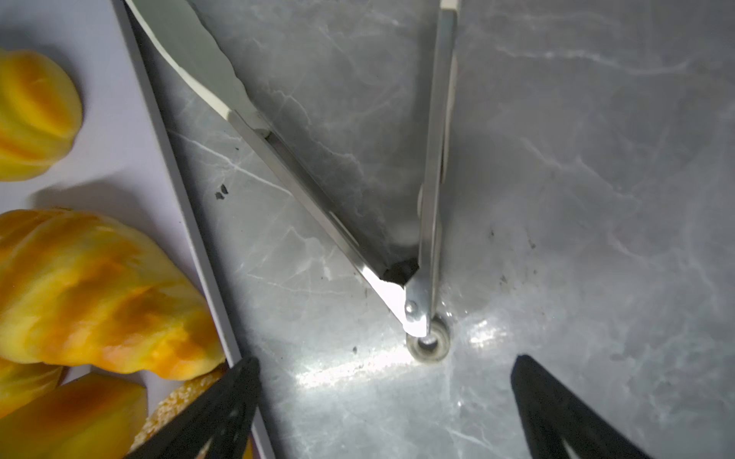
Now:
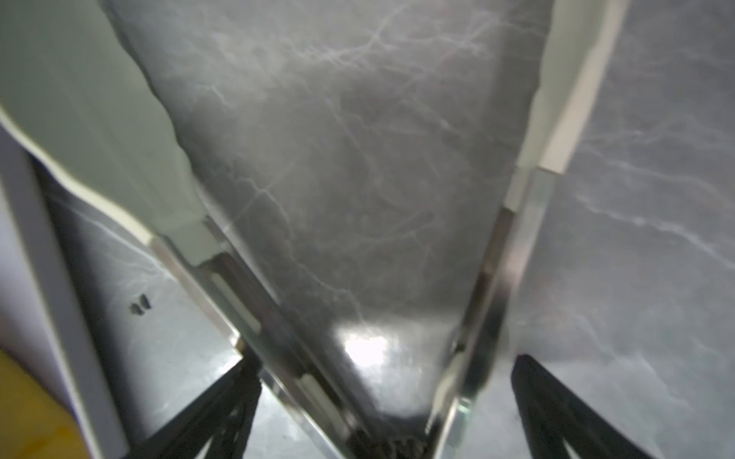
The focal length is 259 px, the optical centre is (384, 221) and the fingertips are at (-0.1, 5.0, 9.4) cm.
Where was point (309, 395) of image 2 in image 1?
[339, 224]
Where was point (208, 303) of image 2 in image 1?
[270, 153]
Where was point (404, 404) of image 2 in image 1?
[402, 235]
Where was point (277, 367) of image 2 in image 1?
[316, 199]
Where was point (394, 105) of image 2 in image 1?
[361, 19]
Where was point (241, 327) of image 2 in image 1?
[290, 169]
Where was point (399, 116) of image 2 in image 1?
[365, 25]
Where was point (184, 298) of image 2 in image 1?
[247, 182]
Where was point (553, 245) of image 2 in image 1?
[487, 88]
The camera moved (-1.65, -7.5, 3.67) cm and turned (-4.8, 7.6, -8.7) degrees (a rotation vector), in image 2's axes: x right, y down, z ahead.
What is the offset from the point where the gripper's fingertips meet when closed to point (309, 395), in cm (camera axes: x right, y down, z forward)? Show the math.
Same point in image 1: (339, 224)
Lens distortion: small
With the camera's turn undone = (339, 224) rotated by (4.8, -7.6, 8.7) degrees = (304, 192)
Disparity in y = 192 - 395 = -203 px
Pixels from centre = 192 - 221 = -29 px
Depth = (focal length * move down - pixels from centre * move ahead) / disparity = (259 * (-7.5) - (-29) * 3.67) / (-203) = (-1942.5 - (-106.43)) / (-203) = -1836.07 / (-203) = 9.0 cm
Right of the camera: about -2.7 cm
Down from the camera: about 5.7 cm
From the fingertips = (right, down, depth) - fingertips = (-2.7, 5.7, 9.0) - (-0.1, 5.0, 9.4) = (-2.6, 0.7, -0.4) cm
Between the fingers? maybe
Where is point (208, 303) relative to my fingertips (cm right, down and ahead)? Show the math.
Same point in image 1: (270, 153)
Lens distortion: small
With the camera's turn undone = (270, 153) rotated by (4.8, -7.6, 8.7) degrees = (237, 102)
Disparity in y = 102 - 303 = -201 px
Pixels from centre = 102 - 221 = -119 px
Depth = (focal length * move down - pixels from centre * move ahead) / disparity = (259 * (-7.5) - (-119) * 3.67) / (-201) = (-1942.5 - (-436.73)) / (-201) = -1505.77 / (-201) = 7.5 cm
Right of the camera: about -5.1 cm
Down from the camera: about 2.2 cm
From the fingertips = (right, down, depth) - fingertips = (-5.1, 2.2, 7.5) - (-0.1, 5.0, 9.4) = (-5.0, -2.8, -1.9) cm
Between the fingers? no
